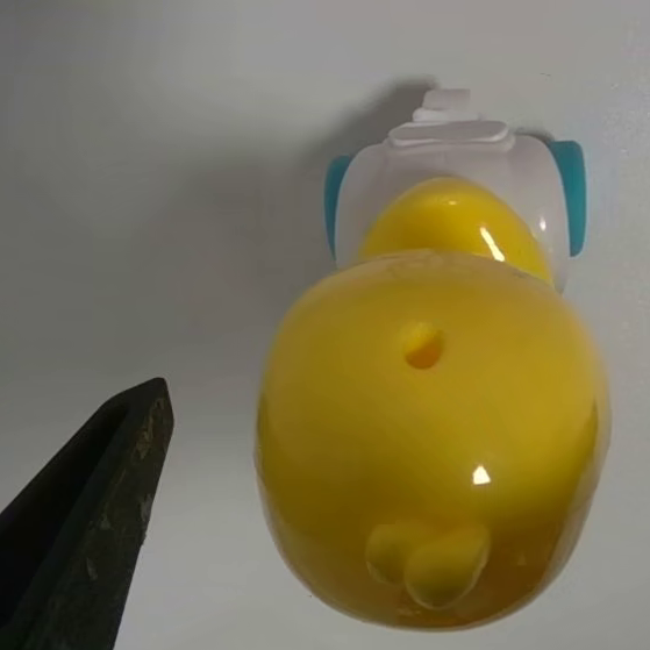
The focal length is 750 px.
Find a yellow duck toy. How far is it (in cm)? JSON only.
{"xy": [435, 391], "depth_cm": 8.0}
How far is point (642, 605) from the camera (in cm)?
22.5
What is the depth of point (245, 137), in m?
0.185
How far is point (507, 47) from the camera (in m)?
0.169
